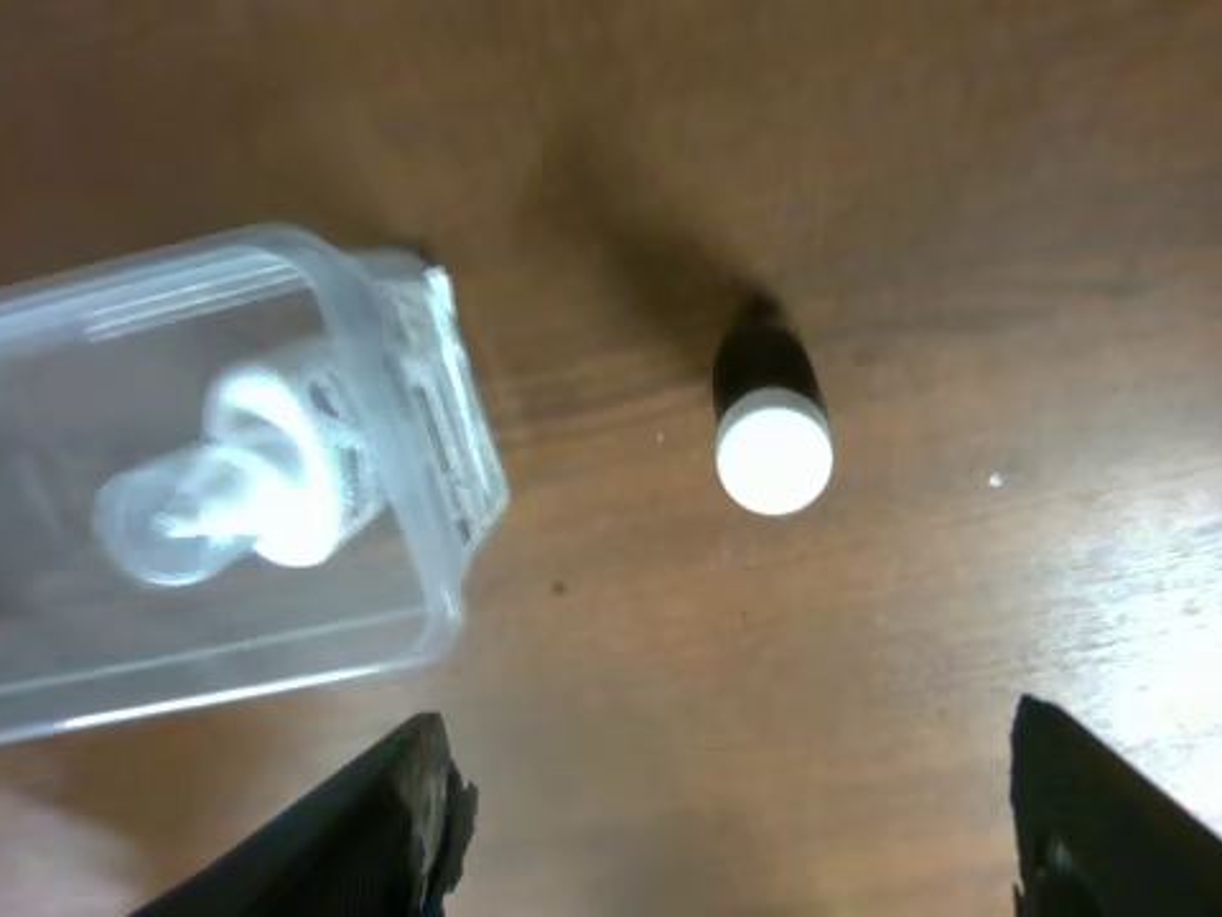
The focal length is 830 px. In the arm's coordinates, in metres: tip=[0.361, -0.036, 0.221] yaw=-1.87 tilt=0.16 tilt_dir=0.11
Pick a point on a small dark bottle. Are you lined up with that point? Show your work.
Small dark bottle: at (775, 449)
Going straight down, the gripper lands at: (730, 464)
Error right in the picture ≈ 0.011 m
Error up in the picture ≈ 0.004 m
Picture right, in the arm's axes = (cos(yaw), sin(yaw)) = (cos(-1.87), sin(-1.87)) = (-0.295, -0.956)
Picture up, in the arm's axes = (-sin(yaw), cos(yaw)) = (0.956, -0.295)
Move = error right × picture right + error up × picture up = 0.011 × (-0.295, -0.956) + 0.004 × (0.956, -0.295) = (0.001, -0.012) m
New position = tip + move = (0.361, -0.036) + (0.001, -0.012) = (0.362, -0.048) m
Length of the move = √(0.001² + (-0.012)²) = 0.012 m
Lined up (within 0.02 m)? 0.012 < 0.02, so yes
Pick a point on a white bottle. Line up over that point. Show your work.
White bottle: at (266, 492)
Going straight down, the gripper lands at: (730, 464)
Error right in the picture ≈ -0.123 m
Error up in the picture ≈ -0.012 m
Picture right, in the arm's axes = (cos(yaw), sin(yaw)) = (cos(-1.87), sin(-1.87)) = (-0.295, -0.956)
Picture up, in the arm's axes = (-sin(yaw), cos(yaw)) = (0.956, -0.295)
Move = error right × picture right + error up × picture up = -0.123 × (-0.295, -0.956) + (-0.012) × (0.956, -0.295) = (0.025, 0.121) m
New position = tip + move = (0.361, -0.036) + (0.025, 0.121) = (0.386, 0.085) m
Length of the move = √(0.025² + 0.121²) = 0.124 m
Lined up already (within 0.02 m)? 0.124 ≥ 0.02, so no
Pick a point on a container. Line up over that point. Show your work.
Container: at (199, 485)
Going straight down, the gripper lands at: (730, 464)
Error right in the picture ≈ -0.139 m
Error up in the picture ≈ -0.008 m
Picture right, in the arm's axes = (cos(yaw), sin(yaw)) = (cos(-1.87), sin(-1.87)) = (-0.295, -0.956)
Picture up, in the arm's axes = (-sin(yaw), cos(yaw)) = (0.956, -0.295)
Move = error right × picture right + error up × picture up = -0.139 × (-0.295, -0.956) + (-0.008) × (0.956, -0.295) = (0.033, 0.135) m
New position = tip + move = (0.361, -0.036) + (0.033, 0.135) = (0.394, 0.099) m
Length of the move = √(0.033² + 0.135²) = 0.139 m
Lined up already (within 0.02 m)? 0.139 ≥ 0.02, so no
